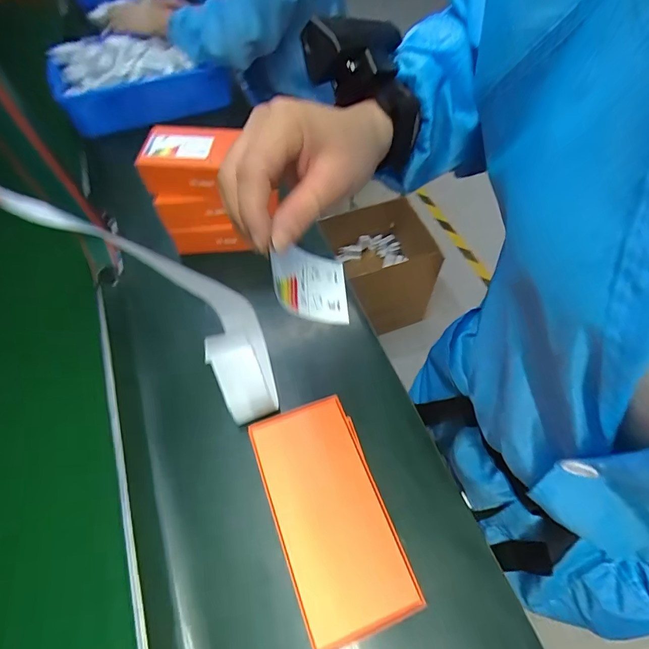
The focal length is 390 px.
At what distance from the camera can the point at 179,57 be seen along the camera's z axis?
0.945 meters

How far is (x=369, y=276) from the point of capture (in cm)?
115.3

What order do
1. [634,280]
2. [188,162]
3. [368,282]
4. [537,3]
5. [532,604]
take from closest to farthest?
1. [634,280]
2. [537,3]
3. [532,604]
4. [188,162]
5. [368,282]

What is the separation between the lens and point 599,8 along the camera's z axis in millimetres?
177

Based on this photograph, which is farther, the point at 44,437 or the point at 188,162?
the point at 44,437

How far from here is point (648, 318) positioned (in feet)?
0.527

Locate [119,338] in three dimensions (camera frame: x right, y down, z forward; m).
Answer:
(-0.335, 0.024, 0.644)

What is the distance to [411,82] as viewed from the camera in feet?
0.860

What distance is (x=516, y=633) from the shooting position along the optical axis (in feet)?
1.407

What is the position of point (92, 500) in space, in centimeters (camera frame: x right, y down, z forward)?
(-40.0, 30.4, 67.8)

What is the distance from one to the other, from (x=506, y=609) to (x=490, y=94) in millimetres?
512

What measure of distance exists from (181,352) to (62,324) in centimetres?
19.8

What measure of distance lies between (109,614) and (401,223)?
106.5cm

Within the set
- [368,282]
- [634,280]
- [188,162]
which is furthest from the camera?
[368,282]

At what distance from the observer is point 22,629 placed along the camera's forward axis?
58.7 cm

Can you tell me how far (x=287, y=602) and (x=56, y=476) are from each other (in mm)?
468

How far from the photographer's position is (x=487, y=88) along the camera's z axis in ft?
0.788

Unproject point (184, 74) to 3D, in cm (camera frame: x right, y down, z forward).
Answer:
(-30.9, -55.3, 87.1)

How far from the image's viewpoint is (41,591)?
0.614 metres

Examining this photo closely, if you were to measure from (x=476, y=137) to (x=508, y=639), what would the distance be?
0.507 meters

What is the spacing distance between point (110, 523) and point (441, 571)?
0.554 meters

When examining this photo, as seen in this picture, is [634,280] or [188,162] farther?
[188,162]

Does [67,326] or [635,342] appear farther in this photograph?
[67,326]
